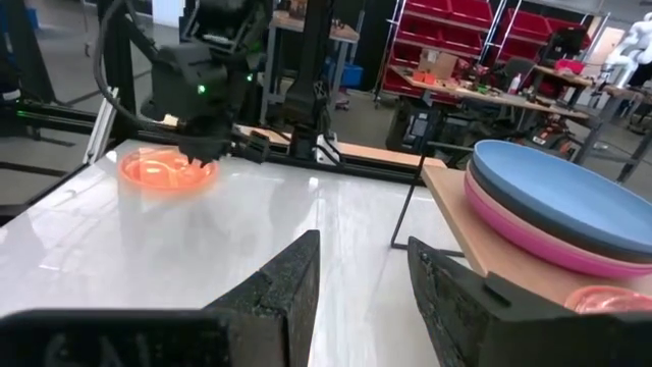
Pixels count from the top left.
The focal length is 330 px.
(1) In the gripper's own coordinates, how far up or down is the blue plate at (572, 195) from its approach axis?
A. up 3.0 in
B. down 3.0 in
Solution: B
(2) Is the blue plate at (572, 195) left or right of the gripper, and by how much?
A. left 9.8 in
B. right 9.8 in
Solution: B
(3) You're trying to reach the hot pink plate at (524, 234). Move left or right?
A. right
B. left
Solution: A
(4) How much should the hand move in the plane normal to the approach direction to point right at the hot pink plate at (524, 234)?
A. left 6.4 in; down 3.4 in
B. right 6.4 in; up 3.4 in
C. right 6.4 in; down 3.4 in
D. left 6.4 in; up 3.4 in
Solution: C
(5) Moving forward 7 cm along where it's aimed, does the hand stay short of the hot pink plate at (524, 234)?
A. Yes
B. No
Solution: A
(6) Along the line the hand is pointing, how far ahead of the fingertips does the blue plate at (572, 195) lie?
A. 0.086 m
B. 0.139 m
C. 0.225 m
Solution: C
